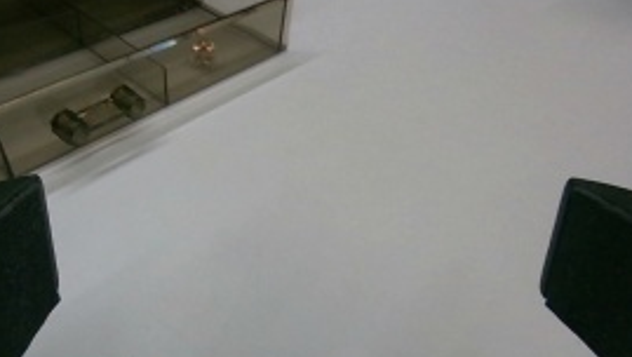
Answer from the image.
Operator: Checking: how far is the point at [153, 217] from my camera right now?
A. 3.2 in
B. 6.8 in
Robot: B
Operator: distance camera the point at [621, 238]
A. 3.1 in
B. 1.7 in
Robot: A
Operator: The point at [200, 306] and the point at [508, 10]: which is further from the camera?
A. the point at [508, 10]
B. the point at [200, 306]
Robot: A
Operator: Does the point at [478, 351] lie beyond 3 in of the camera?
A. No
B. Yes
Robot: B
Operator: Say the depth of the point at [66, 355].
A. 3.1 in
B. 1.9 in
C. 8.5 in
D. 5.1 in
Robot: D
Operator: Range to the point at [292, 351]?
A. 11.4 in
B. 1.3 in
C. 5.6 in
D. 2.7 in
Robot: C
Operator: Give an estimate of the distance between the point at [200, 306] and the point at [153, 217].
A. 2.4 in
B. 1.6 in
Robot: B
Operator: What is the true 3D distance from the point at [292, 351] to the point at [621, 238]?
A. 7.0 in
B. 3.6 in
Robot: B
